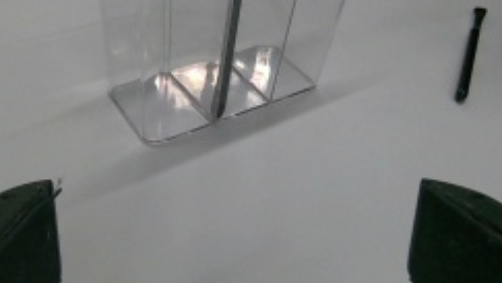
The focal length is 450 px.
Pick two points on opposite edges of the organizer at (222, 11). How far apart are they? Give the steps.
Actual size: about 13.0 cm
Edges: (106, 37), (331, 37)
Size in pixels = 331 - 106 = 225 px
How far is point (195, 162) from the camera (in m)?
0.242
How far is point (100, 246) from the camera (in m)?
0.203
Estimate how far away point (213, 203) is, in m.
0.223
